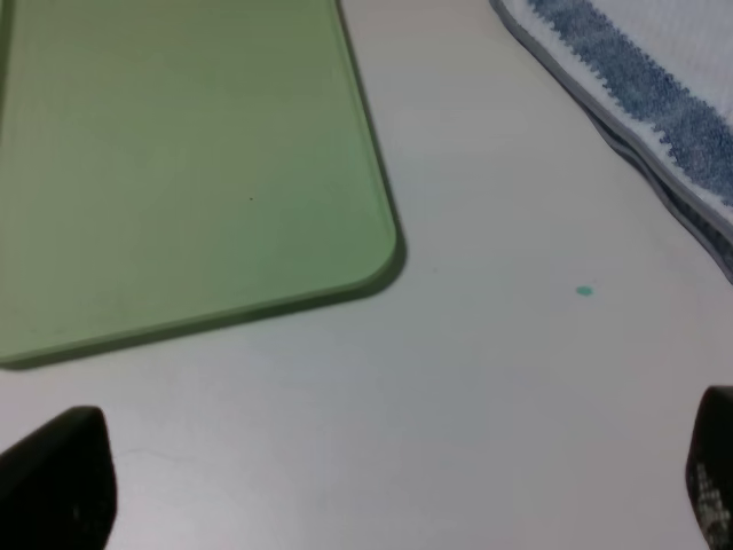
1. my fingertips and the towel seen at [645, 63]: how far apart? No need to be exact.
17 inches
